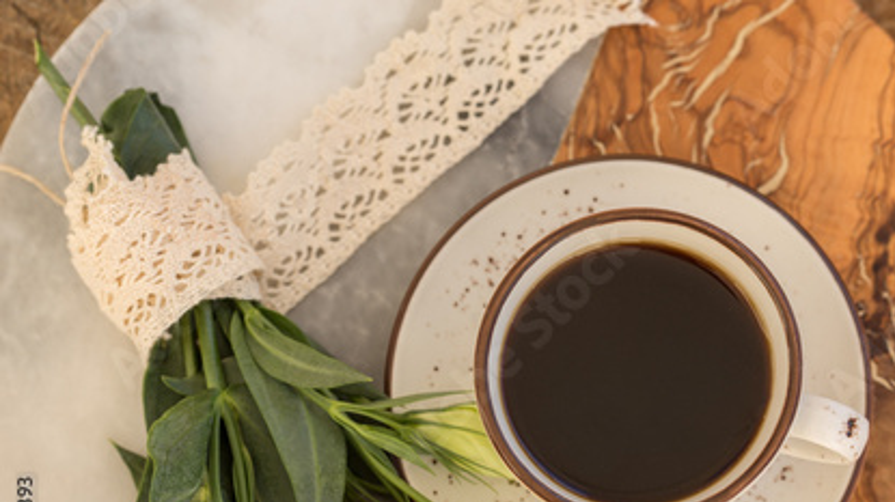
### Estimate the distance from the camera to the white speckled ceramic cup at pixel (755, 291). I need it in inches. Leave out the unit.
16.6

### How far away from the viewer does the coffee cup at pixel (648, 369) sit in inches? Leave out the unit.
17.4

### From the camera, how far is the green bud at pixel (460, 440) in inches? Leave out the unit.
16.8

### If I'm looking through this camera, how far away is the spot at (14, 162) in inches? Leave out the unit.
18.4

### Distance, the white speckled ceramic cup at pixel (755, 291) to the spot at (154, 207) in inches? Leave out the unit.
7.3

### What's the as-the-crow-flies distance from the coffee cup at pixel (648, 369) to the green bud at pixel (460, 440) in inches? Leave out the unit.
2.5

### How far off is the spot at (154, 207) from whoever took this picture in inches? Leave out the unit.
17.4

